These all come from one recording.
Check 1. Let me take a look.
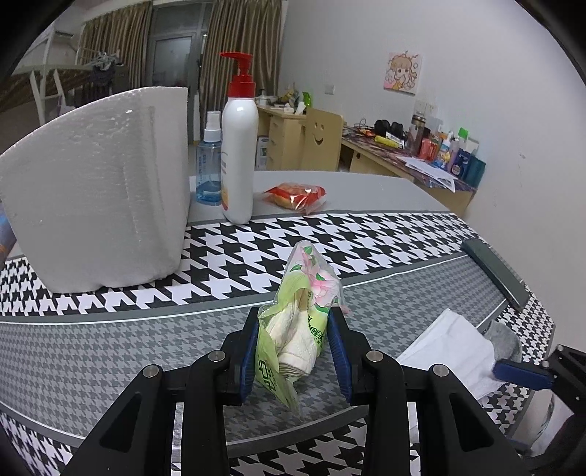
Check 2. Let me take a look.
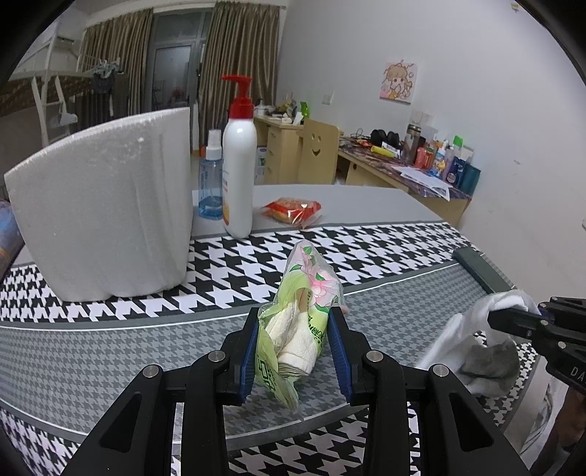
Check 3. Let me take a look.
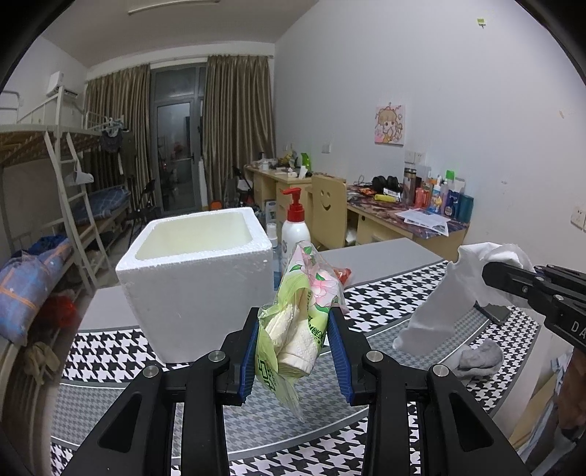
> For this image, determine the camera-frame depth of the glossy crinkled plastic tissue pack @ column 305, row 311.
4.1 inches
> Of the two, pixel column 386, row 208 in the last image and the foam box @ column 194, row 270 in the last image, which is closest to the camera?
the foam box @ column 194, row 270 in the last image
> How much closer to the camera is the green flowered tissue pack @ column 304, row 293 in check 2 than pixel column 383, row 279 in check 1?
4.6 inches
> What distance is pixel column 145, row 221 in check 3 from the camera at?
102.5 inches
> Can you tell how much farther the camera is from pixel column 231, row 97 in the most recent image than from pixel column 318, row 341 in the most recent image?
109.8 inches
